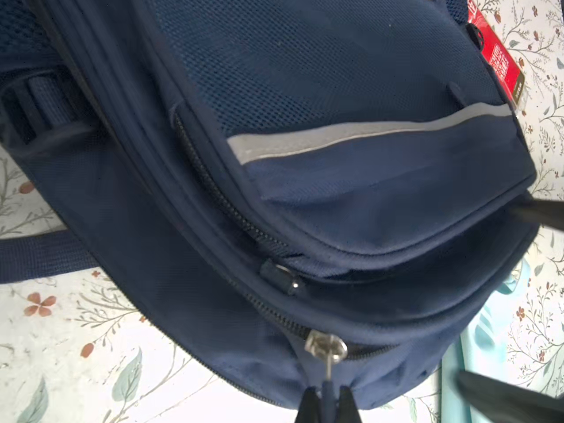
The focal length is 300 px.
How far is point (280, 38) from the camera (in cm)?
12.7
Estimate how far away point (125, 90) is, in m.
0.099
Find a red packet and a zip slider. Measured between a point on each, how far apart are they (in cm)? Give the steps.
Red packet: at (512, 79), depth ≈ 43.4 cm
Zip slider: at (326, 346), depth ≈ 9.2 cm
Offset in the image plane ≈ 36.4 cm
Depth offset = 43.4 - 9.2 = 34.2 cm
Distance = sqrt(offset in the image plane^2 + depth offset^2) = sqrt(36.4^2 + 34.2^2) = 49.9 cm
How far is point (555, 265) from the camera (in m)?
0.468
